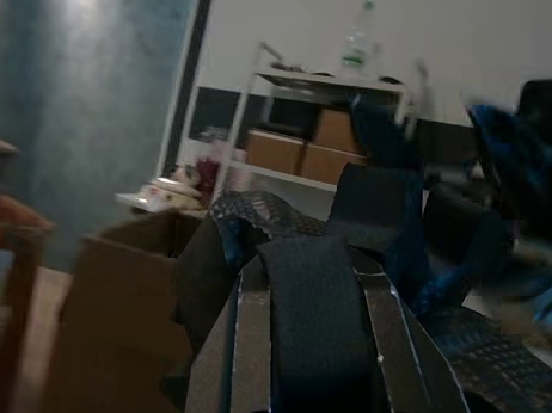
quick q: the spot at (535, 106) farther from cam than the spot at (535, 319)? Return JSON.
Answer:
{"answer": false}
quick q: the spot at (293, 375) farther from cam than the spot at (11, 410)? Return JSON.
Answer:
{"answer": false}
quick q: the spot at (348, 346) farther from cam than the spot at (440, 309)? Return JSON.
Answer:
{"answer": false}
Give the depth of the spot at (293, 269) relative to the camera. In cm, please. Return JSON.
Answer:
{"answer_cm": 8.6}
